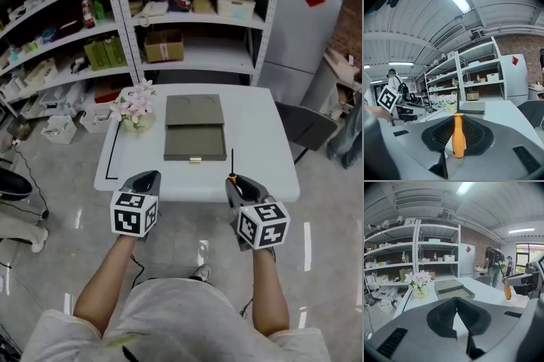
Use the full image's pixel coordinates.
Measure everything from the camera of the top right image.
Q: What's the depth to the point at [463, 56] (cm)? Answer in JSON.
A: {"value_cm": 135.2}
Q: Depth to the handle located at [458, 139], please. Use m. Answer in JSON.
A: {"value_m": 0.091}
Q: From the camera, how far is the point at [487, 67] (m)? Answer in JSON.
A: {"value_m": 1.313}
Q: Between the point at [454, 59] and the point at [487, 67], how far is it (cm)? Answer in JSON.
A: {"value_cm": 99.9}
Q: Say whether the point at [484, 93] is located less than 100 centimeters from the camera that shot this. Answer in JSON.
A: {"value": false}
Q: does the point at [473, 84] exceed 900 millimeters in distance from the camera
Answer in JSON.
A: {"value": true}
